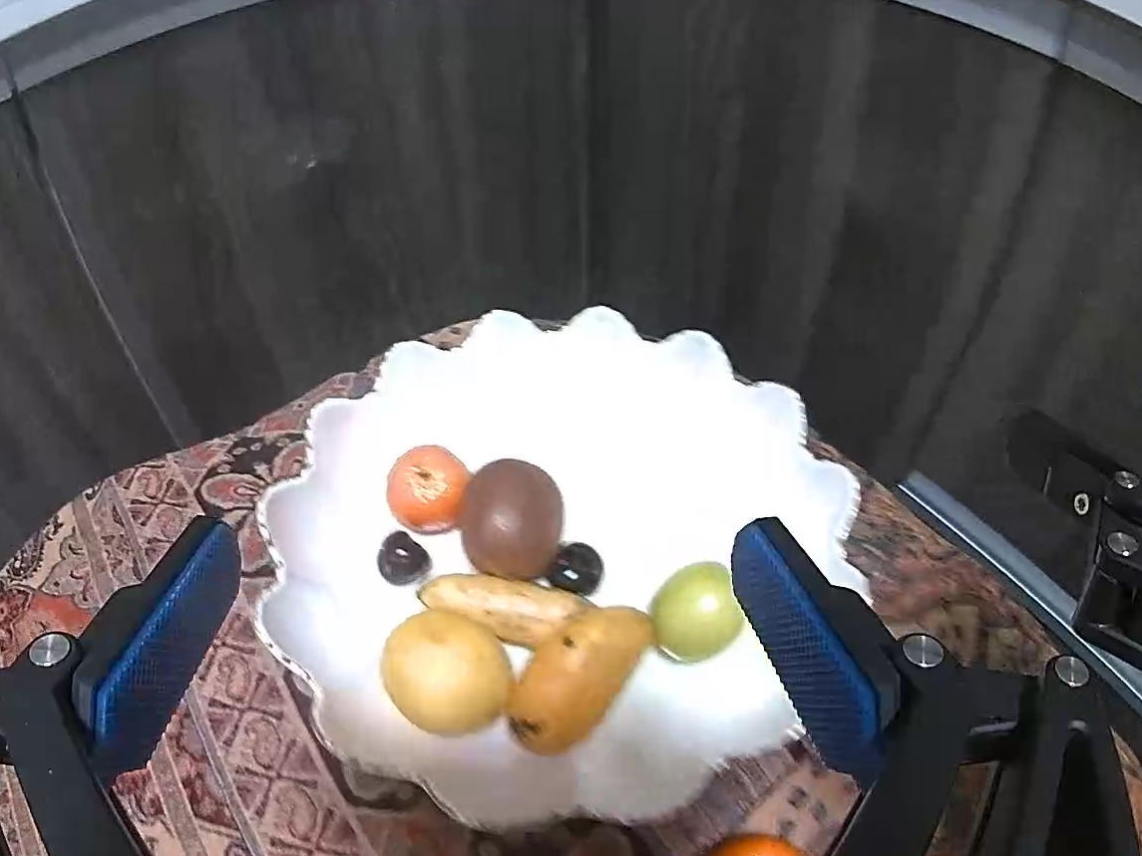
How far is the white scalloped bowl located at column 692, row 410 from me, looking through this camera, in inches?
13.1in
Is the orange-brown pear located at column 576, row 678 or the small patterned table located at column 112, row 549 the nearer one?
The orange-brown pear
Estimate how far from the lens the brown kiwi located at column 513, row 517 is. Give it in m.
0.278m
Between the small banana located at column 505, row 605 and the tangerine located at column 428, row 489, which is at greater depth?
The tangerine
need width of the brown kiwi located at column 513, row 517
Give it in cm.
4.9cm
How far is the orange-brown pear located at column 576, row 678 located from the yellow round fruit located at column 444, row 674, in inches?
2.1in
